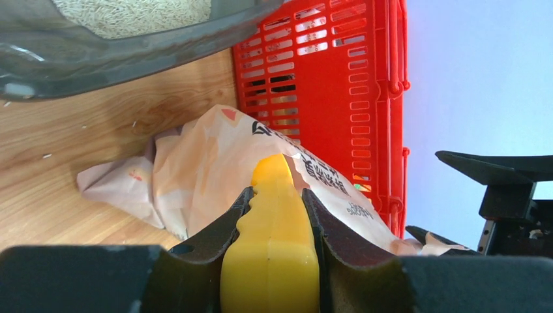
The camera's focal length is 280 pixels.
Query: Give the depth of pixel (209, 126) relative to the camera.
Result: 24.8 cm
Query: Of pixel (484, 72) and pixel (297, 212), which lies nearer to the camera?
Result: Pixel (297, 212)
Query: Quick one: depth of pixel (101, 144)?
Result: 26.4 cm
